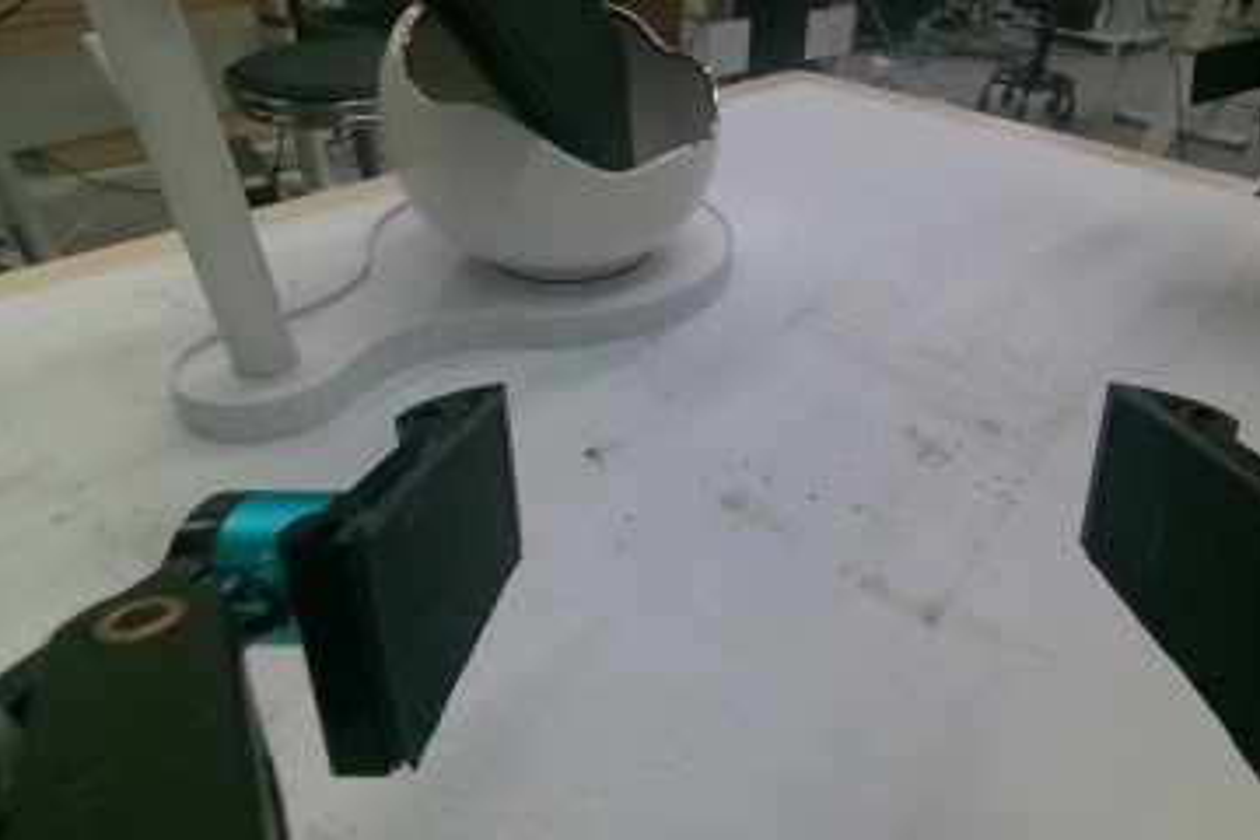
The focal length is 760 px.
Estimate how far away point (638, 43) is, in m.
0.344
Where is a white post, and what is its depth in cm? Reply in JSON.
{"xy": [187, 173], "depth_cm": 21.8}
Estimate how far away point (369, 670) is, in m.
0.070
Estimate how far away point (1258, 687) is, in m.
0.074
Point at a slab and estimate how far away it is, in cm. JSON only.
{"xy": [551, 68], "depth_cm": 26.1}
